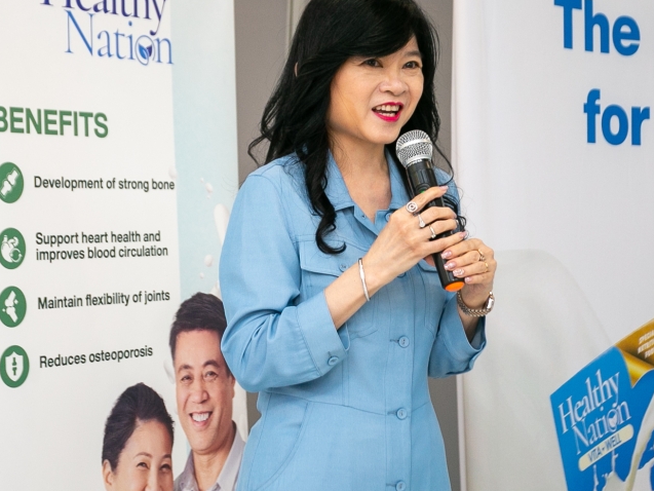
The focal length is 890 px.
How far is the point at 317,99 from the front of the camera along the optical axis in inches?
57.2

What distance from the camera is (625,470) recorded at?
8.82ft

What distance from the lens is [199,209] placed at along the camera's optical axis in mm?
2583

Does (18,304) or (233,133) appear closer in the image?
(18,304)

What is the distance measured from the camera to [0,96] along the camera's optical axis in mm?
2205

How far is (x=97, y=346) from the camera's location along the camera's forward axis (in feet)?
7.83

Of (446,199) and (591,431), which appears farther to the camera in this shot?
(591,431)

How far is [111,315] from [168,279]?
0.19 metres

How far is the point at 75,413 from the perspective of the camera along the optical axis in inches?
92.3

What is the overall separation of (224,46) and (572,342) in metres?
1.38

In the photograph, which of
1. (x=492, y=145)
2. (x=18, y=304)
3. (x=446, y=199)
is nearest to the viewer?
(x=446, y=199)

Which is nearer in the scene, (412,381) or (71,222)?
(412,381)

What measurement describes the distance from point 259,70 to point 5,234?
1484 millimetres

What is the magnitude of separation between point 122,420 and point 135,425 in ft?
0.14

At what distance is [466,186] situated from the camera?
104 inches

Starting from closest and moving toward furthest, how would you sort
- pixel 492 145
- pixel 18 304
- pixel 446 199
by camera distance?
pixel 446 199
pixel 18 304
pixel 492 145

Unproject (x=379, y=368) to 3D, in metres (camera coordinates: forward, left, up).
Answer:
(1.43, -0.08, -0.20)

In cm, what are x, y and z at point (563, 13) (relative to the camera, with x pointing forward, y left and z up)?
(264, -71, 70)

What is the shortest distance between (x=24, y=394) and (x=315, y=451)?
113 cm

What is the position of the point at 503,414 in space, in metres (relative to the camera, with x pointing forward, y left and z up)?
(2.68, -0.53, -0.51)

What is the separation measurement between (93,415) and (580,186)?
5.07 ft

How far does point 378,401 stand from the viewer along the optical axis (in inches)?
56.1

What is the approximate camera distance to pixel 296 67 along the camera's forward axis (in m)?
1.49
